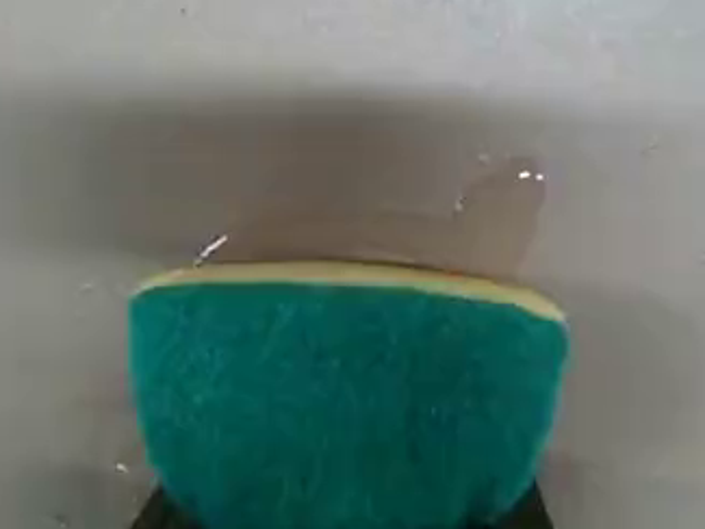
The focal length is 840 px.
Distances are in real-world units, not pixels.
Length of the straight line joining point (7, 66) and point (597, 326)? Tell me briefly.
The distance separating point (7, 66) and point (597, 326) is roughly 11.9 centimetres.
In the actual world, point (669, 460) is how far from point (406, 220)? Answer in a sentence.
In the real scene, point (669, 460) and point (406, 220) are separated by 7.2 centimetres, point to point.
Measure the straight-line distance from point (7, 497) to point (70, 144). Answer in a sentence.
Measured in 3D, the distance from point (7, 497) to point (70, 144) is 7.4 centimetres.
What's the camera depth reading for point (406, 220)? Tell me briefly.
The camera is separated from point (406, 220) by 15.6 centimetres.
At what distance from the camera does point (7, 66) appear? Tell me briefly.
Point (7, 66) is at a depth of 15.4 centimetres.
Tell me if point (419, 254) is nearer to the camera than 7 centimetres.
no
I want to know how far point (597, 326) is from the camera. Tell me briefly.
Point (597, 326) appears at a camera distance of 15.9 centimetres.
